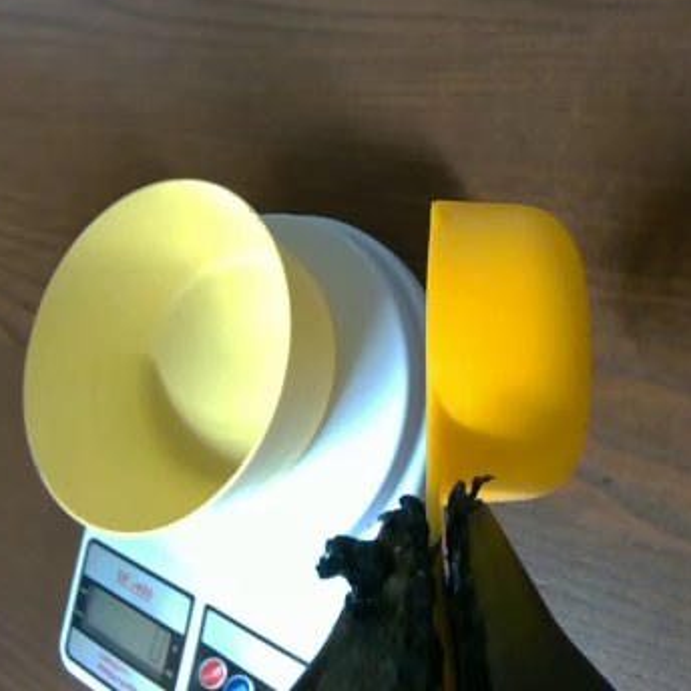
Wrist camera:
Can u tell how long the yellow scoop @ [509, 312] is The estimate for the length of the yellow scoop @ [509, 312] is 6.3 centimetres.
How much distance separates the camera from the yellow scoop @ [509, 312]? The distance from the camera to the yellow scoop @ [509, 312] is 12.4 centimetres.
Looking at this photo, what's the depth of the white scale @ [205, 609]? The distance from the camera to the white scale @ [205, 609] comes out to 25.7 centimetres.
